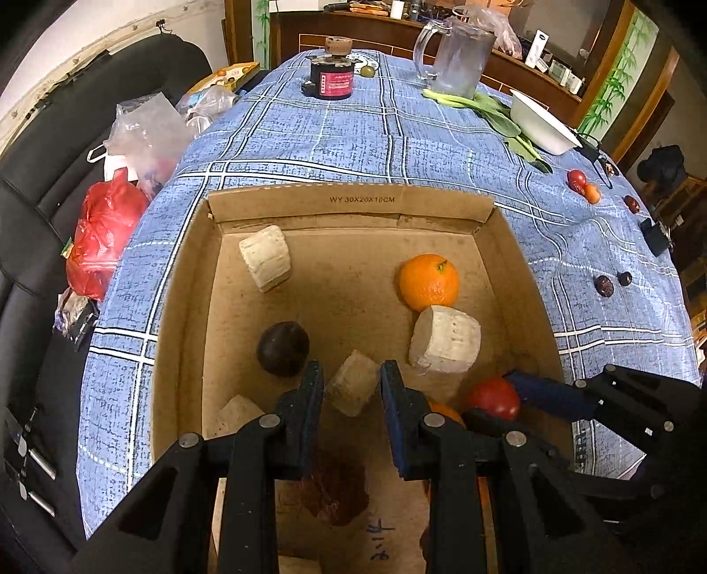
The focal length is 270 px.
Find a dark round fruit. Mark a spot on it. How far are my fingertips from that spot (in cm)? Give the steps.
Where the fingertips would meet: pixel (352, 368), depth ≈ 13.1 cm
Dark round fruit: pixel (283, 348), depth ≈ 12.2 cm
Forward = object depth − fingertip depth = 12.2 − 13.1 = -0.9 cm
Right of the fingertips ≈ -3.2 cm
Down from the fingertips ≈ -1.1 cm
Total distance = √(forward² + right² + down²) = √((-0.9)² + (-3.2)² + (-1.1)²) = 3.5 cm
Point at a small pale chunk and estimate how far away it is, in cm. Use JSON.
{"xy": [352, 389], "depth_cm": 11.4}
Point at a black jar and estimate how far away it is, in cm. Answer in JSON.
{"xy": [332, 77], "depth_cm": 25.7}
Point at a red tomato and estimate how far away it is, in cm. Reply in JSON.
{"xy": [495, 398], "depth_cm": 11.8}
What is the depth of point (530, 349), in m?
0.145
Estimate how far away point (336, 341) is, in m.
0.149
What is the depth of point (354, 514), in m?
0.092
